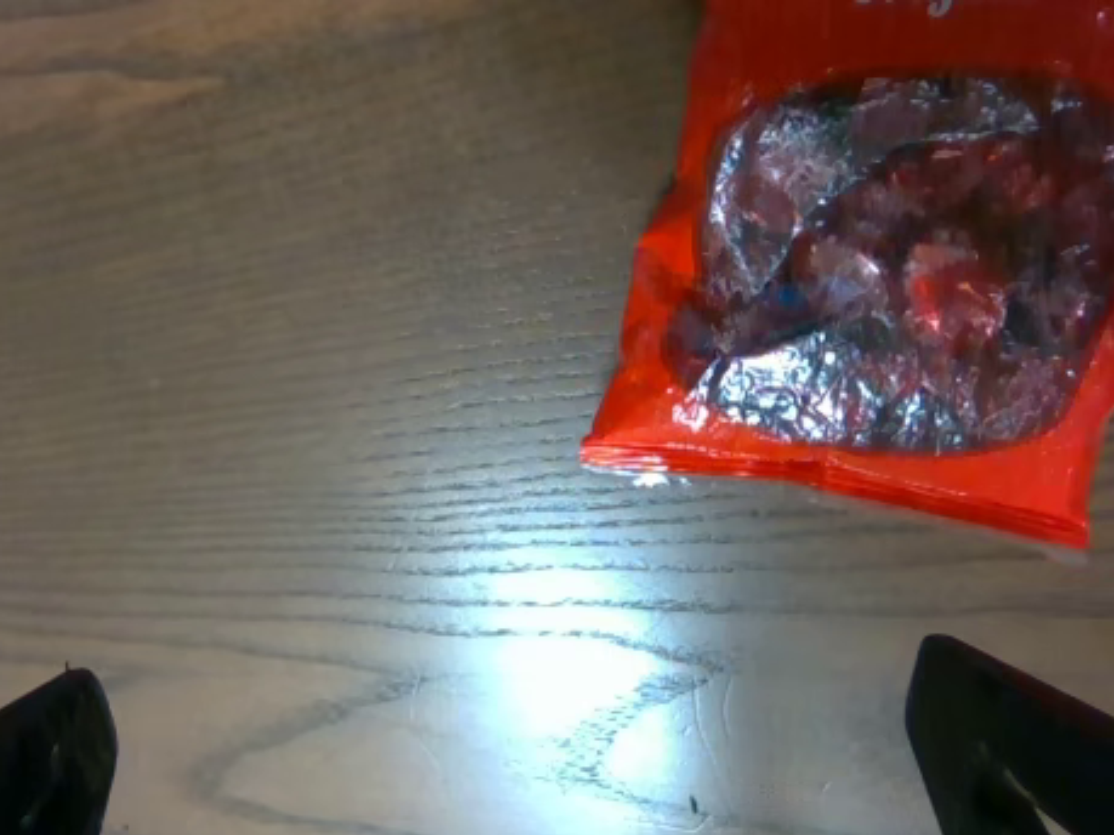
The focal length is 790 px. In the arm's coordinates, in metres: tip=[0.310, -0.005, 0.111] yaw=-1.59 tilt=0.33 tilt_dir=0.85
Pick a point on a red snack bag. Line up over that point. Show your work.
Red snack bag: pixel (911, 246)
Where the gripper would land: (609, 468)
Gap right in the image ≈ 0.060 m
Gap up in the image ≈ 0.057 m
Image right, in the arm's axes = (cos(yaw), sin(yaw)) = (cos(-1.59), sin(-1.59)) = (-0.019, -1.000)
Image up, in the arm's axes = (-sin(yaw), cos(yaw)) = (1.000, -0.019)
Move = gap right × image right + gap up × image up = 0.060 × (-0.019, -1.000) + 0.057 × (1.000, -0.019) = (0.056, -0.061) m
Goal = tip + move = (0.310, -0.005) + (0.056, -0.061) = (0.366, -0.066) m
Length of the move = √(0.056² + (-0.061)²) = 0.083 m
Lined up already (within 0.02 m)? 0.083 ≥ 0.02, so no
